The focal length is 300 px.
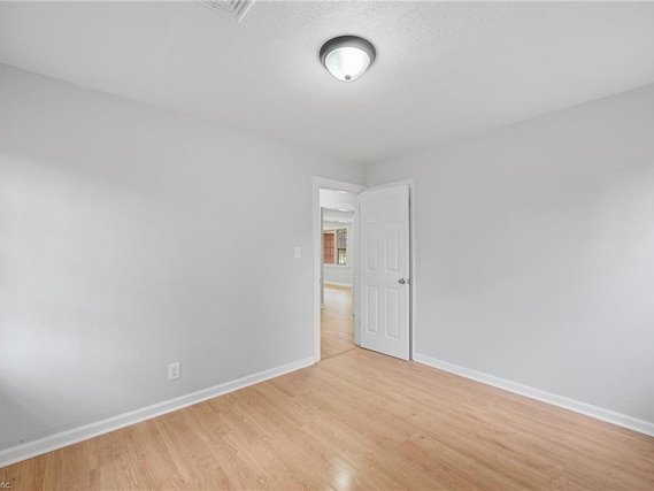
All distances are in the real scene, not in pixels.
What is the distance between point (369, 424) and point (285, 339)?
1.31m

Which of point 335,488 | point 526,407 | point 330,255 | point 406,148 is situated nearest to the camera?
point 335,488

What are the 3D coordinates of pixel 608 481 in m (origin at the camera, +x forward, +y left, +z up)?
(1.66, -1.60, -1.34)

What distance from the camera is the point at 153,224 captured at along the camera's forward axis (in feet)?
8.12

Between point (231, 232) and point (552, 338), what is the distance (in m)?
2.98

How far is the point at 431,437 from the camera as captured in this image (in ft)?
6.85

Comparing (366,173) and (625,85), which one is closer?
(625,85)

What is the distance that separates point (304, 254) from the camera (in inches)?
136

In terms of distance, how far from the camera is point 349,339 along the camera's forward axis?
4.40 meters

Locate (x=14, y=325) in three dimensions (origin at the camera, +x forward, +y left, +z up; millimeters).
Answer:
(1981, 1944, -501)

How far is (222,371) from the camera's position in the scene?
2.82 m

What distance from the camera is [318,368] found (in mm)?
3364

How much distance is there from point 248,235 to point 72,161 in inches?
54.5

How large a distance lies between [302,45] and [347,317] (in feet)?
15.7

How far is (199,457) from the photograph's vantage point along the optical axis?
196 cm

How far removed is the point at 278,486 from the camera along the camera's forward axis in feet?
5.55

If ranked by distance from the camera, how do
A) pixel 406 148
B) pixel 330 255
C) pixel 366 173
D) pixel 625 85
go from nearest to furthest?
1. pixel 625 85
2. pixel 406 148
3. pixel 366 173
4. pixel 330 255

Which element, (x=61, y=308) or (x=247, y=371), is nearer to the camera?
(x=61, y=308)

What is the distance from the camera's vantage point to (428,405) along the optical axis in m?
2.53

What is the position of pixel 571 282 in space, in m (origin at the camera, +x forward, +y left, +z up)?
(2.40, -2.00, -0.30)

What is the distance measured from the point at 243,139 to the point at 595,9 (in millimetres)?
2640

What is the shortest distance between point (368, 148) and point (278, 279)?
1.80m

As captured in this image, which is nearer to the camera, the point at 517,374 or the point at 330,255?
the point at 517,374
